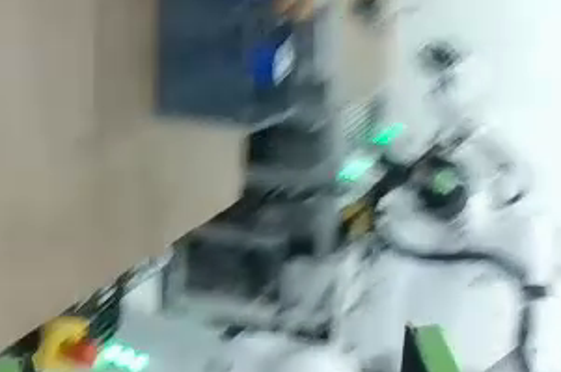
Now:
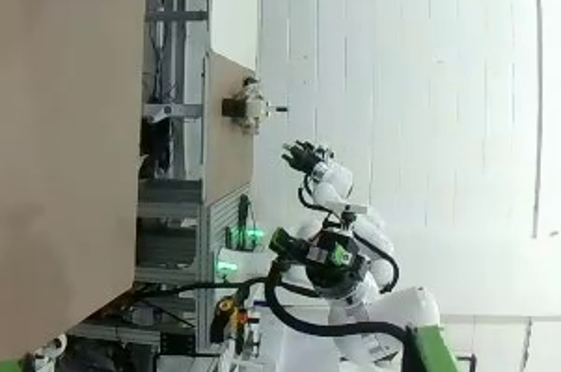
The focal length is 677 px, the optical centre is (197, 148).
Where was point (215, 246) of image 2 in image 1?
[341, 151]
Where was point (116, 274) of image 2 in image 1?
[213, 198]
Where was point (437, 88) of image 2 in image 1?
out of view
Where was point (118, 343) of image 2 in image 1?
[242, 245]
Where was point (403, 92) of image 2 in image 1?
out of view
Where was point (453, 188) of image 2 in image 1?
out of view
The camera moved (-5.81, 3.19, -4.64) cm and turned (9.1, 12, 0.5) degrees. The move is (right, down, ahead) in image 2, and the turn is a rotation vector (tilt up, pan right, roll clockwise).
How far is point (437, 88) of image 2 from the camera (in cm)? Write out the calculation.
In image 1: out of view, so can't triangulate
Estimated depth ≈ 403.4 cm
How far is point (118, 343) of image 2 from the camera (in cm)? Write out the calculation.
In image 1: (242, 245)
Lens distortion: too large to triangulate
Estimated depth ≈ 290.5 cm
